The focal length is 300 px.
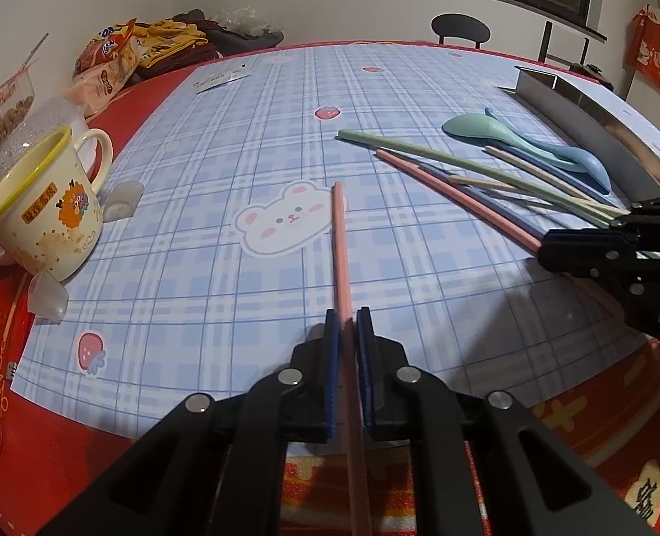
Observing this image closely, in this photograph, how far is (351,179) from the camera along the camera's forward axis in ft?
0.63

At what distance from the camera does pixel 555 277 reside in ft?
0.45

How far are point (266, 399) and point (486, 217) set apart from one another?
162 millimetres

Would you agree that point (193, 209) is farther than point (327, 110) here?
No

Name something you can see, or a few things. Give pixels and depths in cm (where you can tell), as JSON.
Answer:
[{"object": "red tablecloth", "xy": [59, 458]}, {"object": "yellow-rimmed mug", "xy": [45, 199]}, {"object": "pink chopstick", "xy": [341, 247], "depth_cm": 15.7}, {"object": "chair", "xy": [460, 29], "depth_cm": 79.3}]

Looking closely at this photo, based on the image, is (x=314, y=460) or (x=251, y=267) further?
(x=251, y=267)

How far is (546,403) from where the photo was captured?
0.10 metres

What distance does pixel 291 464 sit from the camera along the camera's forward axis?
9.9 cm

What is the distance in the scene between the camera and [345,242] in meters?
0.16

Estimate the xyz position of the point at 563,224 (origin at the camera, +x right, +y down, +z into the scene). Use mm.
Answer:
(164, -28, 159)

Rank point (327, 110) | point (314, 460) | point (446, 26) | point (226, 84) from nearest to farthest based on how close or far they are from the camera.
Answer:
point (314, 460) < point (327, 110) < point (226, 84) < point (446, 26)

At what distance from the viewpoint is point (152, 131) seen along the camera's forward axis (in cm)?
27.9

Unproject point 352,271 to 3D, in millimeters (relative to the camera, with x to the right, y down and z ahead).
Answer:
(11, 2, 150)

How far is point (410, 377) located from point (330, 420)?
1.00 inches

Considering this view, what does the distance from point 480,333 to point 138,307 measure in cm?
18.2

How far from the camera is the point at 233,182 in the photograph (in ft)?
0.66

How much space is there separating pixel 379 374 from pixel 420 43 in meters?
0.63

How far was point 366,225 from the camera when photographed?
0.17 meters
